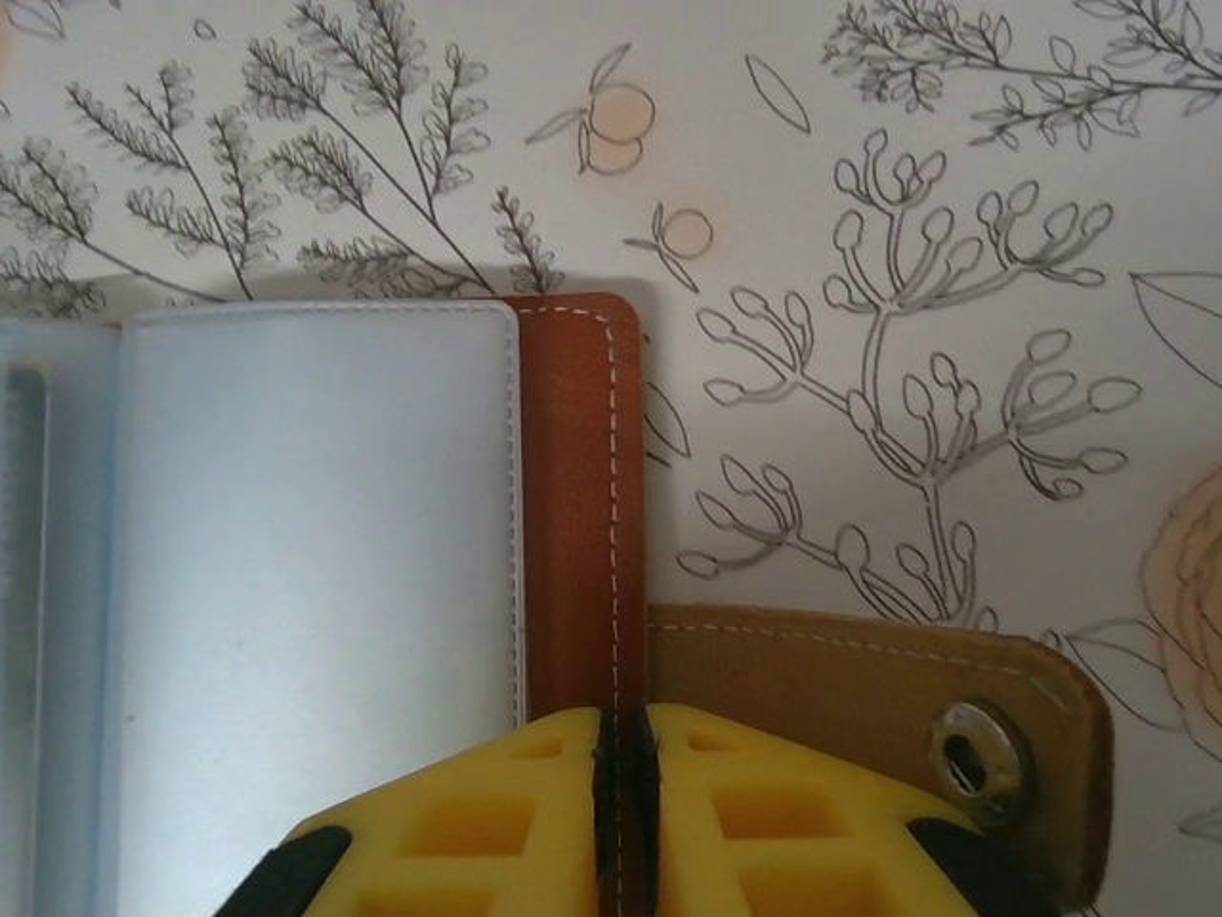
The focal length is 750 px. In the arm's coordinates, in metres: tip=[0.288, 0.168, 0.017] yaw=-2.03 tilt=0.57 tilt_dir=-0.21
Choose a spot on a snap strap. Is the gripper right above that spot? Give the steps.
Snap strap: at (860, 677)
Going straight down, the gripper lands at: (626, 742)
Gap right in the picture ≈ 0.028 m
Gap up in the picture ≈ 0.009 m
Picture right, in the arm's axes = (cos(yaw), sin(yaw)) = (cos(-2.03), sin(-2.03)) = (-0.443, -0.896)
Picture up, in the arm's axes = (-sin(yaw), cos(yaw)) = (0.896, -0.443)
Move = gap right · picture right + gap up · picture up = 0.028 · (-0.443, -0.896) + 0.009 · (0.896, -0.443) = (-0.004, -0.029) m
Target = tip + move = (0.288, 0.168) + (-0.004, -0.029) = (0.284, 0.139) m
Distance to move = √((-0.004)² + (-0.029)²) = 0.029 m
Lined up (within 0.02 m)? 0.029 ≥ 0.02, so no
